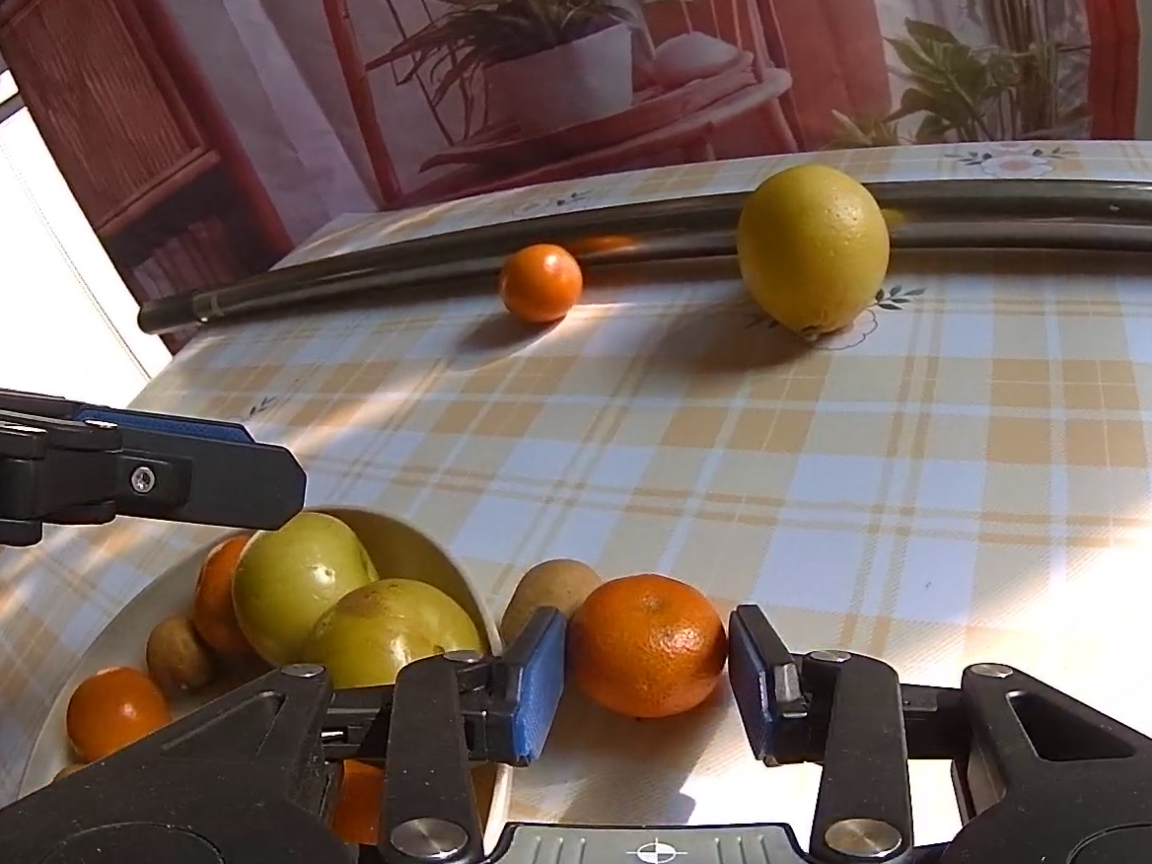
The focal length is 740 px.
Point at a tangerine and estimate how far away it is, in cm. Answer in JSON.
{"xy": [645, 639], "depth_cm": 14.1}
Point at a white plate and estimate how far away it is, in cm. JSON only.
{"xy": [404, 554], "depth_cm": 20.5}
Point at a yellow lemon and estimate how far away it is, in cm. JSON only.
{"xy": [810, 230], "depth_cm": 23.4}
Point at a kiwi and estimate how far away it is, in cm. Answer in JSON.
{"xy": [180, 662], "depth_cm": 20.0}
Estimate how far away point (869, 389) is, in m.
0.23
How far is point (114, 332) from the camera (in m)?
1.06
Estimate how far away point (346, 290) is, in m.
0.43
